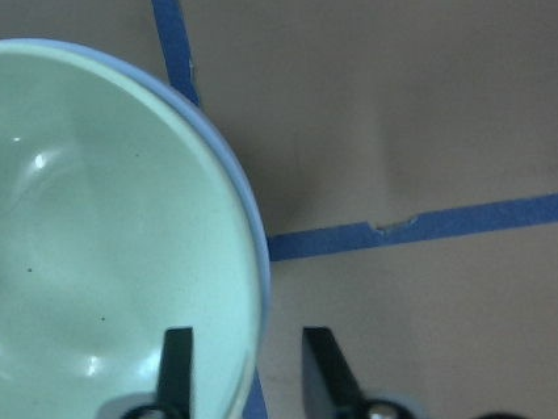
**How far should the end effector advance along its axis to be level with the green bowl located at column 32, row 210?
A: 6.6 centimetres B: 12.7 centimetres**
A

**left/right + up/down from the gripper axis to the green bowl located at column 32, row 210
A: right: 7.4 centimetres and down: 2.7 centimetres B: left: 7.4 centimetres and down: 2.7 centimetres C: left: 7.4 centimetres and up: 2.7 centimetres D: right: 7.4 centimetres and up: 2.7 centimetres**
C

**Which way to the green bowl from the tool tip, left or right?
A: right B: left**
B

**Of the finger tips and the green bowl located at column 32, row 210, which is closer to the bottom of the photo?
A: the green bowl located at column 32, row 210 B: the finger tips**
B

